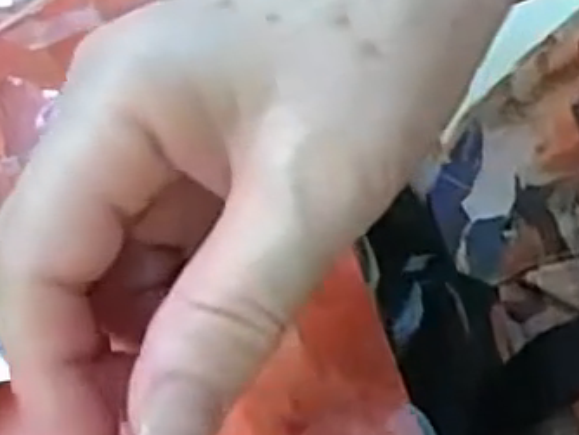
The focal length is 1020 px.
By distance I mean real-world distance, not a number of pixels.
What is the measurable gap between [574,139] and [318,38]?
19.2 centimetres

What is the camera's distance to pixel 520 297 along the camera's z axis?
36.2cm

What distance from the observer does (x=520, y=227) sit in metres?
0.35

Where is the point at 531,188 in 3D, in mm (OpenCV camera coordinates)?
(85, -10, 353)

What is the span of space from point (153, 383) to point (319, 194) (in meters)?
0.04

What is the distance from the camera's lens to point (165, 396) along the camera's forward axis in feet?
0.60

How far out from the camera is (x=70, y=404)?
193 millimetres

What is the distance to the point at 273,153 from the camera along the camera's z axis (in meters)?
0.19

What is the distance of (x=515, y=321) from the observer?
36.5 centimetres

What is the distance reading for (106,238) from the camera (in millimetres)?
195

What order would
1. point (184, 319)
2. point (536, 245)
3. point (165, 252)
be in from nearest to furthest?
point (184, 319) < point (165, 252) < point (536, 245)

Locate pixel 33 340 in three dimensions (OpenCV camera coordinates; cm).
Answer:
(-4.7, 2.3, 19.0)

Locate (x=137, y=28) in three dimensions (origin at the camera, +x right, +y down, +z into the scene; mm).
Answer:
(-28, -35, 191)

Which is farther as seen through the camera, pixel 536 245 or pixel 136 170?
pixel 536 245

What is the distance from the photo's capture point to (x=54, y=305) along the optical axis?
0.19 m

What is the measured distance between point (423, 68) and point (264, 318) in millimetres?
56

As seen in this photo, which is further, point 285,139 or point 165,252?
point 165,252

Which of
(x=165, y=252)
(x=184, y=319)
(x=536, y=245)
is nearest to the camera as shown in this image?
(x=184, y=319)

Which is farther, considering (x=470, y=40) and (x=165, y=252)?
(x=165, y=252)

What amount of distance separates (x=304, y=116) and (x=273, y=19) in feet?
0.06

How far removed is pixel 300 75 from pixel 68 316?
0.205 feet

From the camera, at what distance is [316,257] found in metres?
0.19

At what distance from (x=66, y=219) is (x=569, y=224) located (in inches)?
8.07
